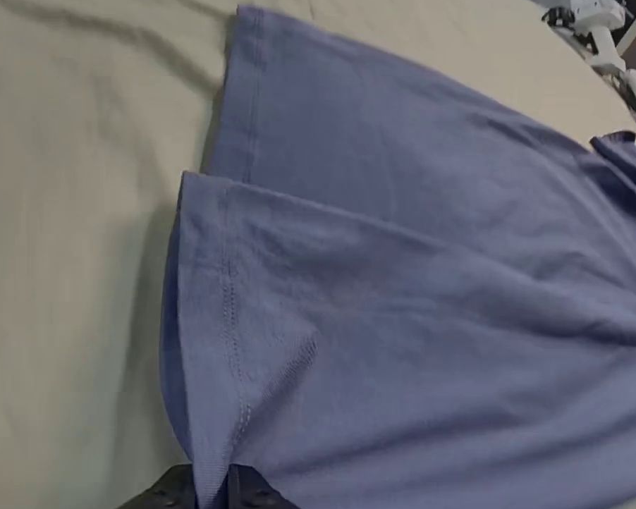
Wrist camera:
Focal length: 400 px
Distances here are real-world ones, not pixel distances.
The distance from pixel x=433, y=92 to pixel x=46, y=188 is 27.9 cm.
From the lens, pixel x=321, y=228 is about 17.6 cm away.
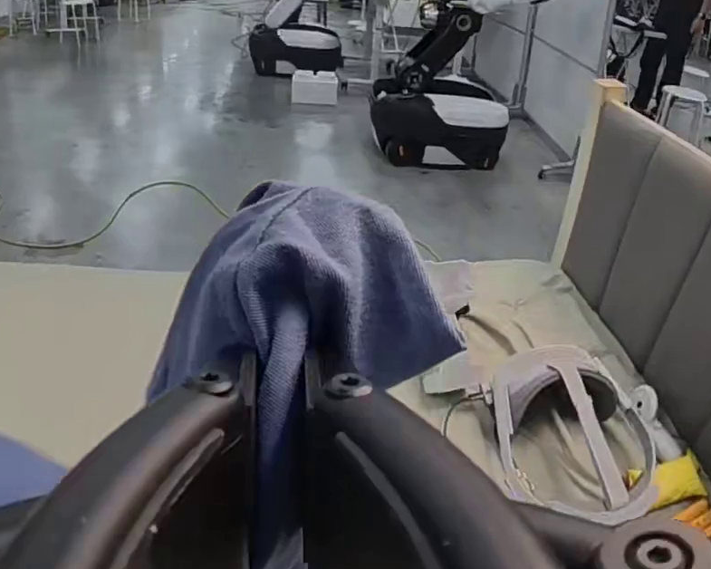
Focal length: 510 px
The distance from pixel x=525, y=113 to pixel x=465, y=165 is 102.9 cm.
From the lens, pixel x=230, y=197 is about 211.7 cm away.
